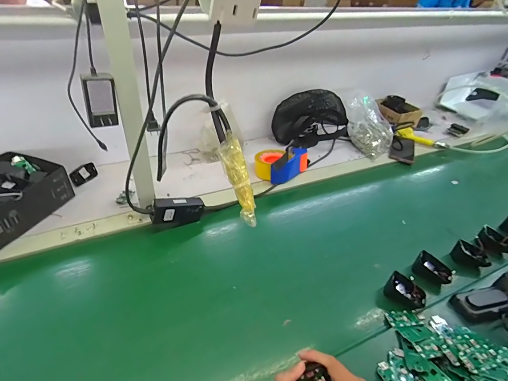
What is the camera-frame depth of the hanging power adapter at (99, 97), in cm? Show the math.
Edge pixels: (96, 73), (102, 127)
Real span across the view ≈ 8.9 cm
Span in the image = √((102 − 96)² + (127 − 73)²) = 54 px
Focal length ≈ 290 px
Distance = focal length × real span / span in the image = 290 × 8.9 / 54 = 47.8 cm
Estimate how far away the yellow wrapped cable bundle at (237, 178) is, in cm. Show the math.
Edge pixels: (226, 135), (256, 224)
Real span across the view ≈ 7.4 cm
Span in the image = √((256 − 226)² + (224 − 135)²) = 94 px
Distance = focal length × real span / span in the image = 290 × 7.4 / 94 = 22.8 cm
